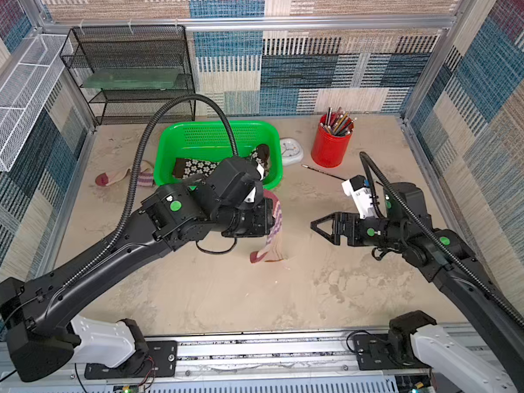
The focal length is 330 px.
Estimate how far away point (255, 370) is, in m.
0.74
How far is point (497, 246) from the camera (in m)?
0.86
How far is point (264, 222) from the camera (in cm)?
56.2
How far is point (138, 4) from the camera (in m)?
0.92
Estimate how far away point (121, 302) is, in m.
0.83
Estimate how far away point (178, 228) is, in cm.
43.4
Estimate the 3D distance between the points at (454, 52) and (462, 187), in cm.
40.5
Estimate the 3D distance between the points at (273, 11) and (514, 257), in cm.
88.4
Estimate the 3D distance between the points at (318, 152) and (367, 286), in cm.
43.1
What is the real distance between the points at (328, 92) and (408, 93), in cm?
28.9
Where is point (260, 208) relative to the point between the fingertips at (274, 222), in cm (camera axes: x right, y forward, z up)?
-3.4, -9.0, 4.5
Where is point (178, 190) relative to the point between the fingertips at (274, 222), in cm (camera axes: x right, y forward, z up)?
-15.7, -19.7, 8.9
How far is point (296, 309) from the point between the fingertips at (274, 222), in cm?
29.9
